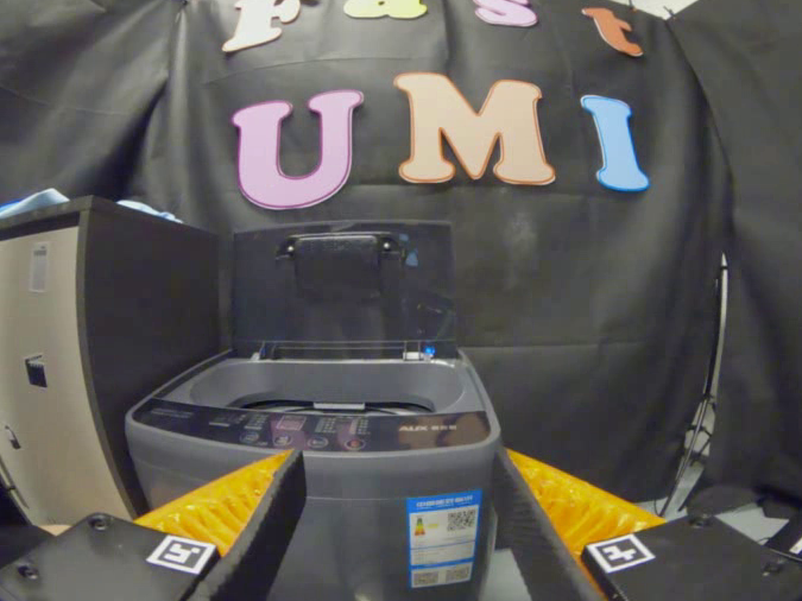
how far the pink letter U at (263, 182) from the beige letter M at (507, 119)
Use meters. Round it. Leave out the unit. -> 0.54
